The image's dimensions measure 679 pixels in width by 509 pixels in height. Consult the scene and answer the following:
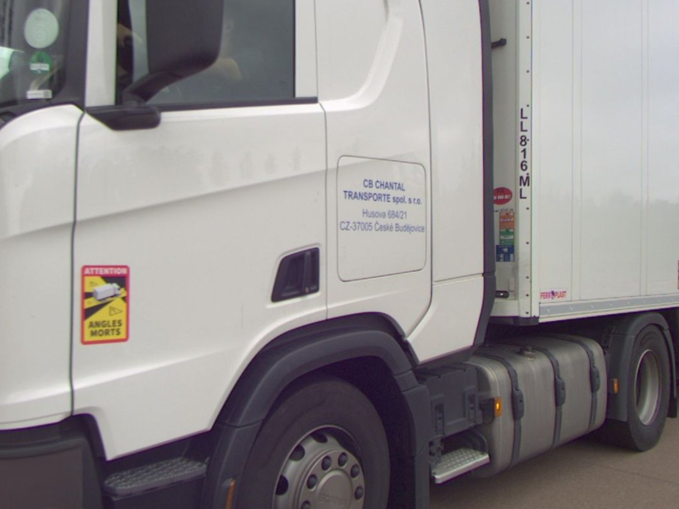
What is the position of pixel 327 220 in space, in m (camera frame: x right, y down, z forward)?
(-0.06, -0.14, 2.83)

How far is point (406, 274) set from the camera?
10.4 feet

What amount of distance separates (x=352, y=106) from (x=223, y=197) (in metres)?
0.93

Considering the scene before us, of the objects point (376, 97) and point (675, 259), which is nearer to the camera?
point (376, 97)

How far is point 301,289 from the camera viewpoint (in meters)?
2.71

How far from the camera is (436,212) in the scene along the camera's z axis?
3378 millimetres

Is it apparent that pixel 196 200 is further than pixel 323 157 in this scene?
No

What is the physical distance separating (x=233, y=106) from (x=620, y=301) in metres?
3.43

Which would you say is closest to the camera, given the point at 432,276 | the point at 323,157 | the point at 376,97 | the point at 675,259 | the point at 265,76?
the point at 265,76

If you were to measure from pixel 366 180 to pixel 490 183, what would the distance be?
1043mm

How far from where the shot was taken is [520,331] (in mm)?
4848

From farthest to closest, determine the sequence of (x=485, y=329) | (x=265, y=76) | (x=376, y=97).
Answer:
(x=485, y=329) → (x=376, y=97) → (x=265, y=76)

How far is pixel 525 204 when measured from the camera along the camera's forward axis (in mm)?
4301

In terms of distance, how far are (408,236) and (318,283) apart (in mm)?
639

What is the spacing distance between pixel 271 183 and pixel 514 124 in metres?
1.92

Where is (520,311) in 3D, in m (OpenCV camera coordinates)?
(1.11, 0.34, 4.23)

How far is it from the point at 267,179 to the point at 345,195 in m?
0.45

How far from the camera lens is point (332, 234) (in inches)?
112

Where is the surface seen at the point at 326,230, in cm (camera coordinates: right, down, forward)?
(-6, -10, 283)

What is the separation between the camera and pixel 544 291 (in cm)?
418

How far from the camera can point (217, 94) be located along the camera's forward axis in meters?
2.53

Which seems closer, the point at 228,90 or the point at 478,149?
the point at 228,90

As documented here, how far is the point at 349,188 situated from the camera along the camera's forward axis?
9.59 ft
